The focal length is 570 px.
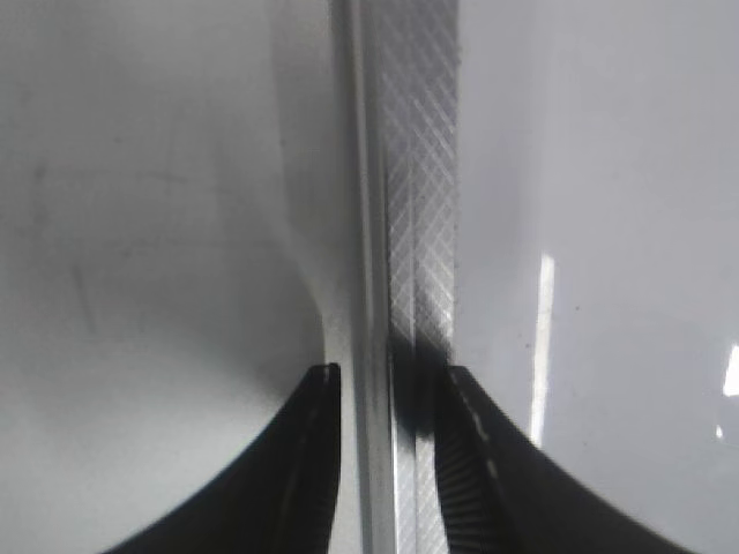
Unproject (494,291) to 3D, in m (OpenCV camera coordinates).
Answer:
(0.028, 0.007, 0.127)

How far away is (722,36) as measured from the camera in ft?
0.411

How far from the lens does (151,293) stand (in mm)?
109

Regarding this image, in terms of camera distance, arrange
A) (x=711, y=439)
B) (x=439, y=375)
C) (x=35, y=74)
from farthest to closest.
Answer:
1. (x=711, y=439)
2. (x=439, y=375)
3. (x=35, y=74)

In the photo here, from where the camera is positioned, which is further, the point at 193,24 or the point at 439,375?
the point at 439,375

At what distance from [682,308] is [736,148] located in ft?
0.135

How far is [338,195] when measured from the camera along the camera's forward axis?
111mm

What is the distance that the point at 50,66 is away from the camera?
0.308 feet

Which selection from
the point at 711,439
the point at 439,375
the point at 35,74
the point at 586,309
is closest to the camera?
the point at 35,74

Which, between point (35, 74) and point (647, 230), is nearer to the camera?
point (35, 74)

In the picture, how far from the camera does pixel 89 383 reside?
11.0cm

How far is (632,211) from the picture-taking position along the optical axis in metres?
0.132

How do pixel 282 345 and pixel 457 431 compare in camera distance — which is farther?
pixel 282 345

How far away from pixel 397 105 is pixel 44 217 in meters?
0.065

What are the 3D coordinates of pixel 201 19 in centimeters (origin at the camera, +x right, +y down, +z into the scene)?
(-2.8, -4.0, 9.5)

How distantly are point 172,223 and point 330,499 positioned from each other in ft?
0.189

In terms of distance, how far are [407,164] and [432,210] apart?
0.011 metres

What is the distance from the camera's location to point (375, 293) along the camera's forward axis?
0.119 meters

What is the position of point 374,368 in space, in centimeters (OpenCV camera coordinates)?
(0.1, 2.5, 12.6)

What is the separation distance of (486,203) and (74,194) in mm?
78

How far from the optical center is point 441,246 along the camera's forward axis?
0.113 m

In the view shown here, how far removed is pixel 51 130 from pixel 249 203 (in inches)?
1.36

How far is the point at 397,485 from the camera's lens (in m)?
0.130
